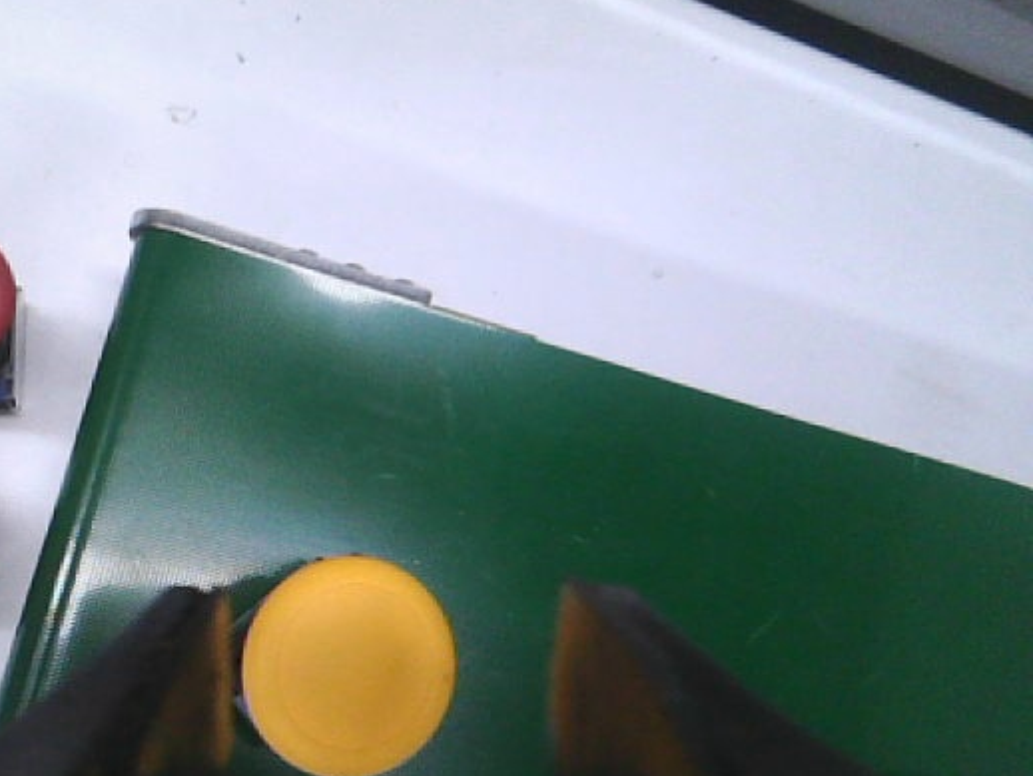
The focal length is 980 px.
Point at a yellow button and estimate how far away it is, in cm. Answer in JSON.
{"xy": [347, 647], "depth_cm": 18.2}
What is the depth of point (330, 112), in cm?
34.5
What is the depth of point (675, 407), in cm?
27.9
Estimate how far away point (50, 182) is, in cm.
31.6
